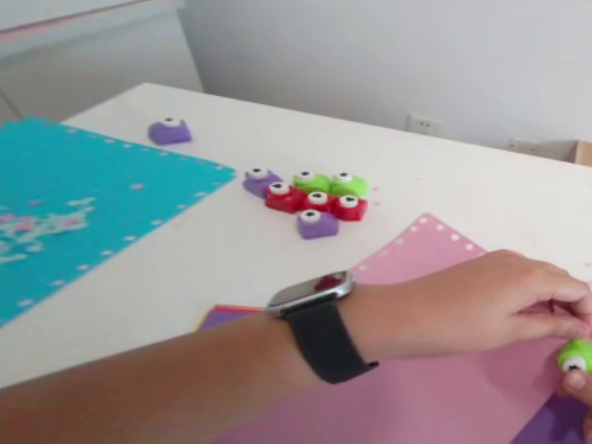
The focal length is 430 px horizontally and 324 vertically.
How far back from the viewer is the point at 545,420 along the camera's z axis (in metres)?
0.299

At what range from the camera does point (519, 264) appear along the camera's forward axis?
0.257m

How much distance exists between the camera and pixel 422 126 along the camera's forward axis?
1.207 m

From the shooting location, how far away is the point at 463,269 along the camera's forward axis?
0.874 feet

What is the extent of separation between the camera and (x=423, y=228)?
401 mm

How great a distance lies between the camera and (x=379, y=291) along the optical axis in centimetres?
27.1

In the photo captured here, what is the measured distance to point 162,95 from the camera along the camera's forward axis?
25.60 inches

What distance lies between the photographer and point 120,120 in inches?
24.32

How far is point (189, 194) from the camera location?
529mm

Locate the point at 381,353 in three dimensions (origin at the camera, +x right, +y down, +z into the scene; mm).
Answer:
(40, 94, 258)

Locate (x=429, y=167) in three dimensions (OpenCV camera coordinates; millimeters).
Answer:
(136, -83, 538)
